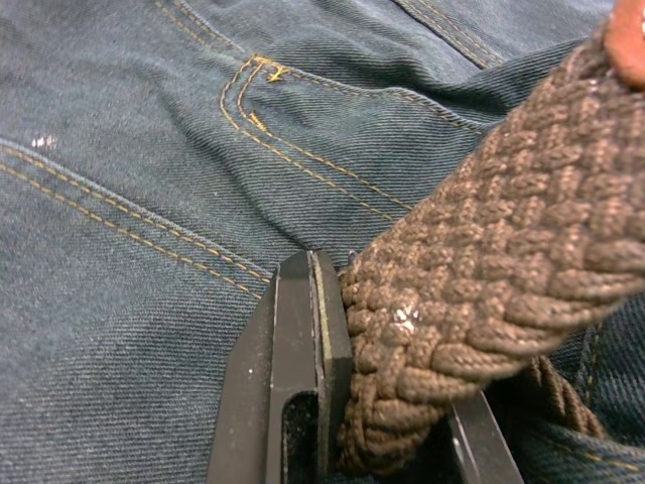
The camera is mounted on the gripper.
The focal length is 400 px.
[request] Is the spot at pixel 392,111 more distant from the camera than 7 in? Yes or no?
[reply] No.
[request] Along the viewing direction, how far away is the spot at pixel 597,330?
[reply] About 3.2 in.
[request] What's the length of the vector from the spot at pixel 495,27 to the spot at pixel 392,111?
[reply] About 4.2 in.
